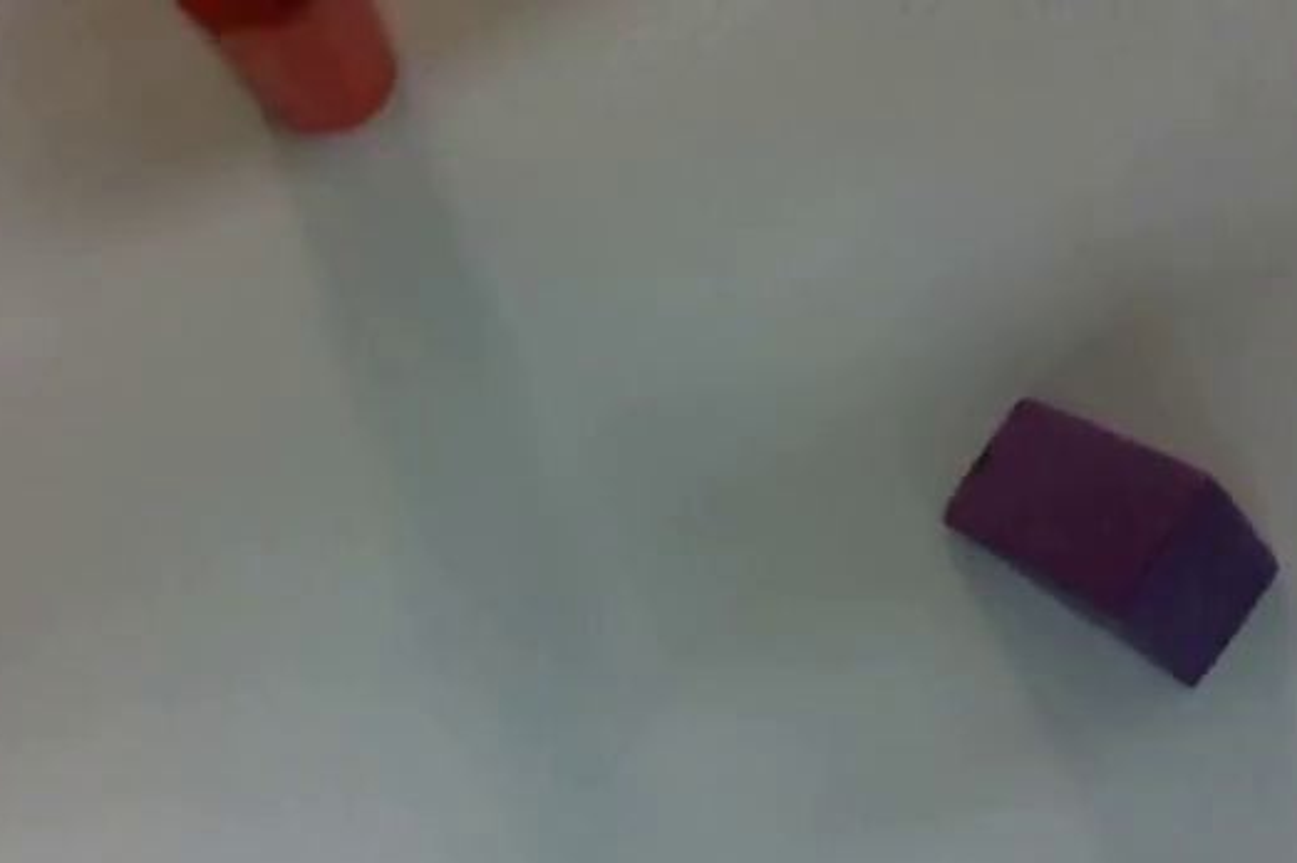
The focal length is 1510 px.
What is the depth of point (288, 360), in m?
0.289
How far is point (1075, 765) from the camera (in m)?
0.293
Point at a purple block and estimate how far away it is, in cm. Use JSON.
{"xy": [1139, 539], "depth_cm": 24.8}
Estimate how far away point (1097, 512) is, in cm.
25.4
